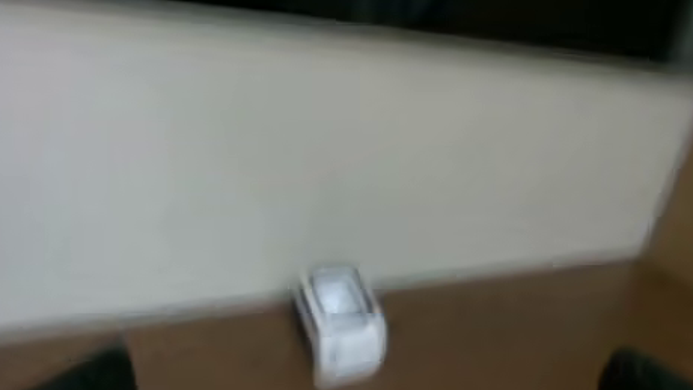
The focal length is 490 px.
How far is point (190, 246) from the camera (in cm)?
61.2
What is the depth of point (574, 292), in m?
0.89
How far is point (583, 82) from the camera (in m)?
0.81
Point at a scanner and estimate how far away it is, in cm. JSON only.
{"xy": [336, 322], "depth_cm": 59.5}
